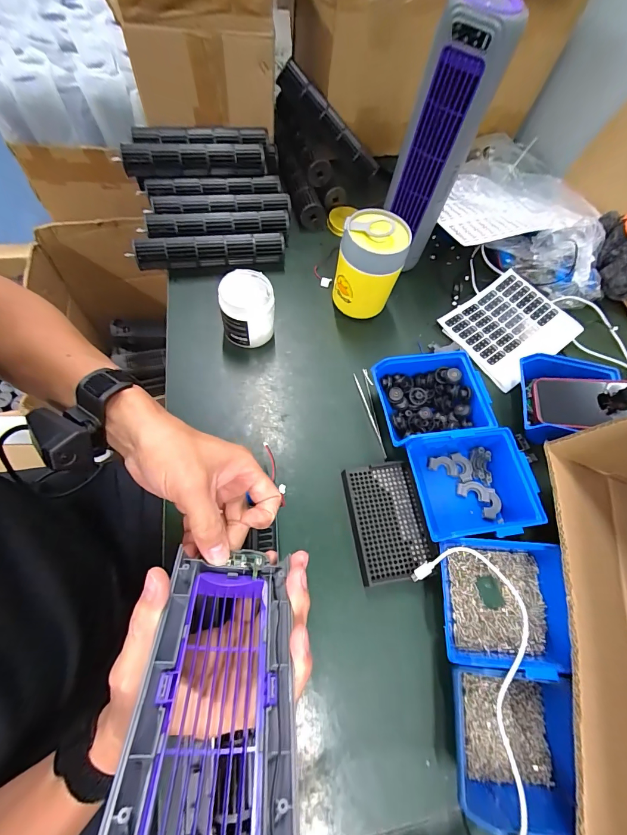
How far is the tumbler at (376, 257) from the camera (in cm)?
52.8
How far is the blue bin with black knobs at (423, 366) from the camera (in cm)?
47.2
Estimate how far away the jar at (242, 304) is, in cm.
50.4
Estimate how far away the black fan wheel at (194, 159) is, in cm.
59.9
